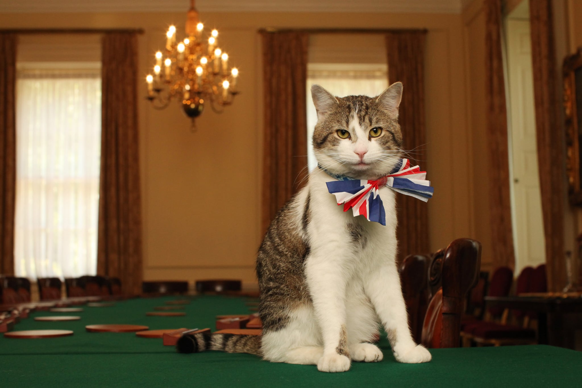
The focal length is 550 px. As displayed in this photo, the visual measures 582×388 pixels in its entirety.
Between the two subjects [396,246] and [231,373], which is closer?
[231,373]

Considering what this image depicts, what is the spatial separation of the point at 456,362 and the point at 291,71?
7062 mm

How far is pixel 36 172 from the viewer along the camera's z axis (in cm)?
792

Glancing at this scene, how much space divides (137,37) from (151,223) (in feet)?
8.84

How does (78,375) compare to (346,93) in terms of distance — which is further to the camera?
(346,93)

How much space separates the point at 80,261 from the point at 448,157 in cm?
549

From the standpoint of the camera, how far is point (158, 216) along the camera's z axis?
7.87m

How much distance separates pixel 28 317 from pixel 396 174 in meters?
1.98

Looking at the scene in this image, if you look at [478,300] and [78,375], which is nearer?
[78,375]

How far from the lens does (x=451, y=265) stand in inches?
56.2

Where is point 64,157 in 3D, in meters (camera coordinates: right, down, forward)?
(-3.27, -0.53, 7.93)

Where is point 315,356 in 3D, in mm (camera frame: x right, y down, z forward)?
(52, 349, 1186)

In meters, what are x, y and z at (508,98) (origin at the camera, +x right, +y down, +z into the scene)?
(2.67, -1.17, 6.74)

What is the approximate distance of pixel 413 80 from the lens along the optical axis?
7.93 m

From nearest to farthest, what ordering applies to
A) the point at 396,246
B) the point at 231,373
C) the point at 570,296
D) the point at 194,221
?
1. the point at 231,373
2. the point at 396,246
3. the point at 570,296
4. the point at 194,221

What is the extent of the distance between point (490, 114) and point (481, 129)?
0.91 metres

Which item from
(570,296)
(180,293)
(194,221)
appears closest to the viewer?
(570,296)

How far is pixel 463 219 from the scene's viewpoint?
7.92 metres

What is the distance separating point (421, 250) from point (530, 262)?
1474mm

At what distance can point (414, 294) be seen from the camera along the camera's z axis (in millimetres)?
2082

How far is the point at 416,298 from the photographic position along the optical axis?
2.09 m

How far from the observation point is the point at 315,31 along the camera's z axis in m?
8.04

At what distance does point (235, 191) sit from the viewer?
7910 millimetres
